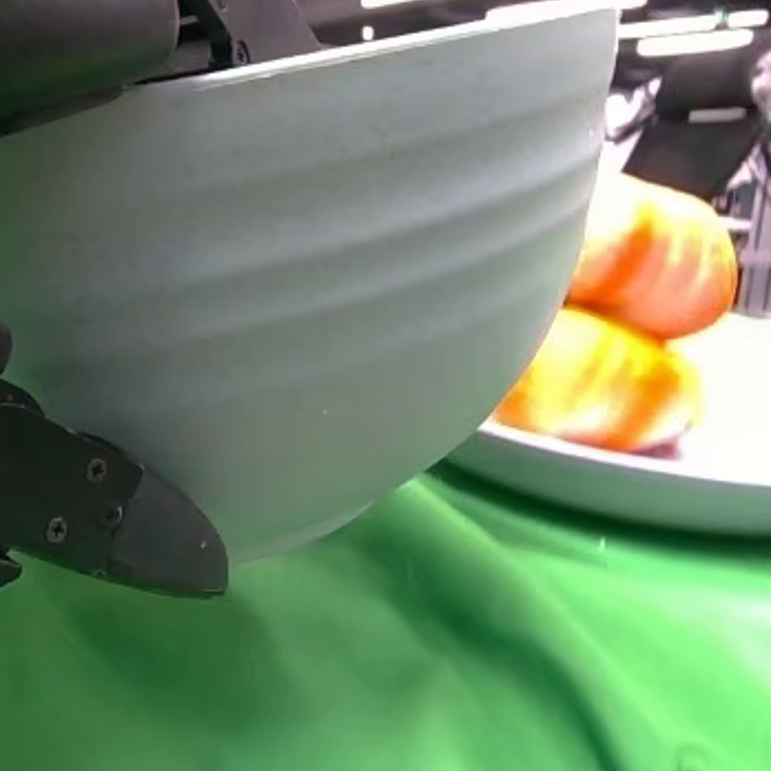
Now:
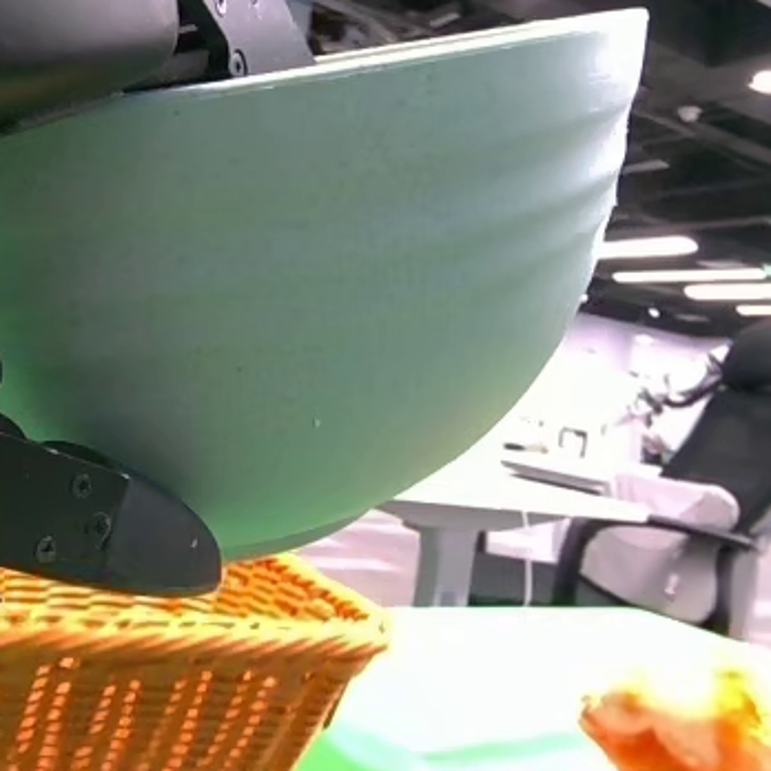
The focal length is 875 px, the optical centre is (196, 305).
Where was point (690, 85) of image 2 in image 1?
out of view
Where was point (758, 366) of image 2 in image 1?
[688, 95]
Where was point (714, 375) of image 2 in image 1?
[647, 108]
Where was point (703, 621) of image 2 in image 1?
hidden
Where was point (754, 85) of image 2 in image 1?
out of view
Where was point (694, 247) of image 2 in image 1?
out of view
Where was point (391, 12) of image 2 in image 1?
out of view
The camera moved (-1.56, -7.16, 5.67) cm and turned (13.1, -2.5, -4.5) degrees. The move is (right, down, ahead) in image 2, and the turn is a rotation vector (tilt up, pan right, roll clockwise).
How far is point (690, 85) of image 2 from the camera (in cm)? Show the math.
In image 1: out of view, so can't triangulate
Depth ≈ 429.6 cm
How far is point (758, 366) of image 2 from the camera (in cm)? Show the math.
In image 1: (688, 95)
Lens distortion: too large to triangulate
Depth ≈ 190.3 cm
